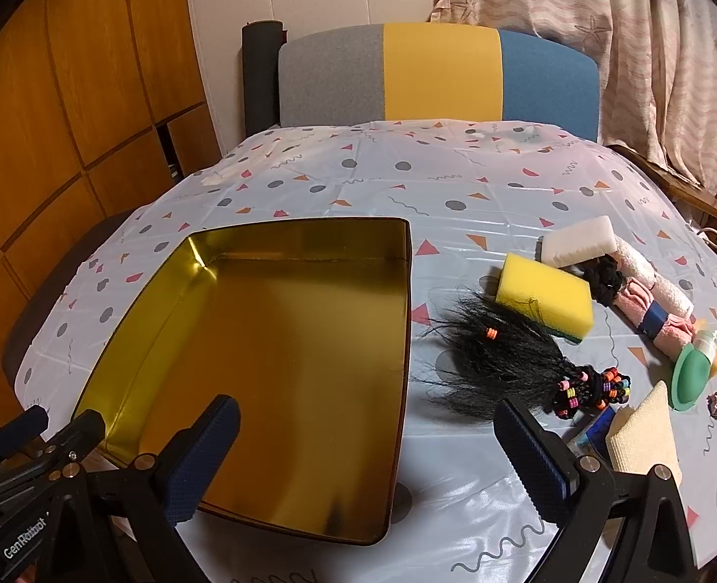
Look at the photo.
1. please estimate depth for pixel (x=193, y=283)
34.3 cm.
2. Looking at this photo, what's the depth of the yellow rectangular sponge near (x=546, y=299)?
23.8 cm.
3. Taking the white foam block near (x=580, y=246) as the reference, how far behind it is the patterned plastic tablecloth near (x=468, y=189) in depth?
19.1 cm.
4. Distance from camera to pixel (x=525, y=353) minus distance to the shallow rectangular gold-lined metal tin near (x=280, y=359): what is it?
-6.6 cm.
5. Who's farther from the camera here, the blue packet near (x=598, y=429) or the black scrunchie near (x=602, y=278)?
The black scrunchie.
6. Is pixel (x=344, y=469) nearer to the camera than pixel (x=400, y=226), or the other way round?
Pixel (x=344, y=469).
